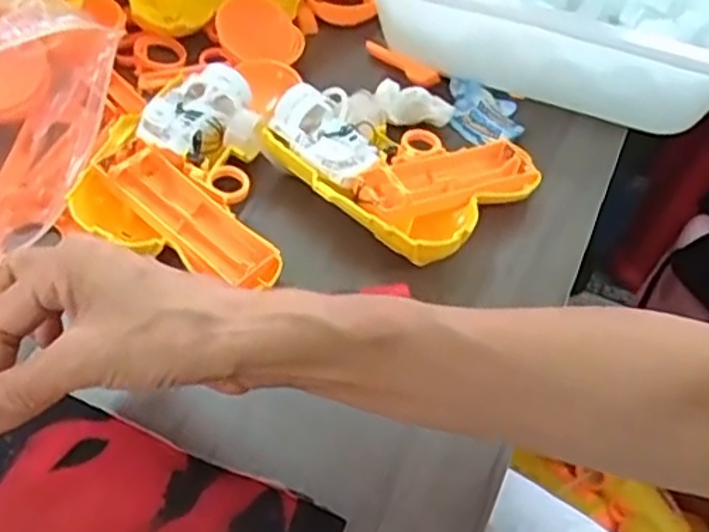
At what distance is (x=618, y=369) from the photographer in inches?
12.33

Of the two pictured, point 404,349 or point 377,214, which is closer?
point 404,349

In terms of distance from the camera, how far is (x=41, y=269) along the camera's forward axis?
31.5 cm

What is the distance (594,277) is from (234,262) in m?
0.976

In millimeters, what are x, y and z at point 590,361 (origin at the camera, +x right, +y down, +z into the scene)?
(94, 38, 314)

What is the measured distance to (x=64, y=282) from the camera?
0.311 m

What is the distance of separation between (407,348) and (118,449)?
160 mm

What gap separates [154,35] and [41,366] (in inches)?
12.84

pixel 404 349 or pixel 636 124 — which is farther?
pixel 636 124

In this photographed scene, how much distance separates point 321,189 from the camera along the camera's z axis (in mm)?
451

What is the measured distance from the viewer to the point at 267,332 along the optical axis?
29.8 cm

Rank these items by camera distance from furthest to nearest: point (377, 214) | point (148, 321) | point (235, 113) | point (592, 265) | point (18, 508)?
point (592, 265) → point (235, 113) → point (377, 214) → point (18, 508) → point (148, 321)

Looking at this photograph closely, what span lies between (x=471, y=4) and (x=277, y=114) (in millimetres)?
135

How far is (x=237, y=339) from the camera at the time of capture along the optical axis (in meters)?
0.297

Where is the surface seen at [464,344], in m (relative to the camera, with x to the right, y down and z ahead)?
(0.043, 0.030, 0.308)

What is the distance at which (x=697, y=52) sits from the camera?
1.479ft

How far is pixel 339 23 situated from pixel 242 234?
22.3cm

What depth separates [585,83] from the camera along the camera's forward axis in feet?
1.660

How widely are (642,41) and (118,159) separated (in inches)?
12.08

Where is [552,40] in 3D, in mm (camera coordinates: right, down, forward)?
(120, -137, 476)

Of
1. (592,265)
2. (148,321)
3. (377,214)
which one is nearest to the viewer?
(148,321)

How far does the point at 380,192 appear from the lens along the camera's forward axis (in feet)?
1.514

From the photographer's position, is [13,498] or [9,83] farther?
[9,83]
